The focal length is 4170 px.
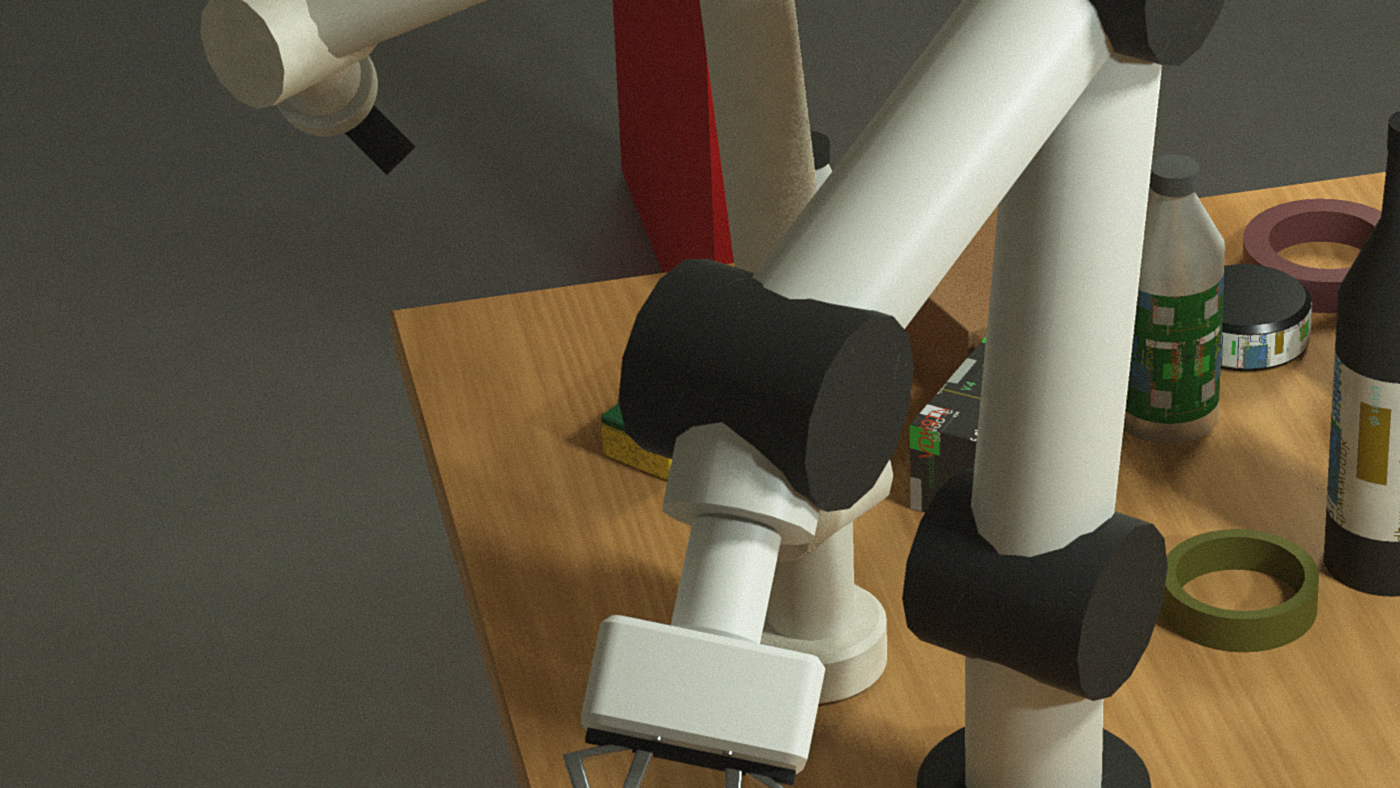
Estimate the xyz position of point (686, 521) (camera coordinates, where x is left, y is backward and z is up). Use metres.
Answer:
(0.007, -2.013, -0.062)

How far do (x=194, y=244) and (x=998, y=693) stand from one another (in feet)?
6.916

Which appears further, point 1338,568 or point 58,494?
point 58,494

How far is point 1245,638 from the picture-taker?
243.1cm

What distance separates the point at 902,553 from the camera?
2.535 m

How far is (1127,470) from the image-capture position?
102.44 inches

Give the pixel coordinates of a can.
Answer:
[1263, 318]

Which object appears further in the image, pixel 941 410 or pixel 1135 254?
pixel 941 410

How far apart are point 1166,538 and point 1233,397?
166 mm

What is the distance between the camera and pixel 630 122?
417.3 cm

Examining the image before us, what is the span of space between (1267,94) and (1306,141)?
0.107m

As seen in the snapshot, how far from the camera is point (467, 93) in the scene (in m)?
4.441

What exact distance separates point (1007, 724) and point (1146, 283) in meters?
0.436

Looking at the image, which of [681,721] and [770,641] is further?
[770,641]

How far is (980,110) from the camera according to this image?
2005mm

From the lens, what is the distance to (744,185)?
226.2cm

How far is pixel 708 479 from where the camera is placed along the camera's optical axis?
1.962 metres

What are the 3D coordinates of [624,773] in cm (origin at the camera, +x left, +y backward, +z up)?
(4.3, -236.1, -21.5)
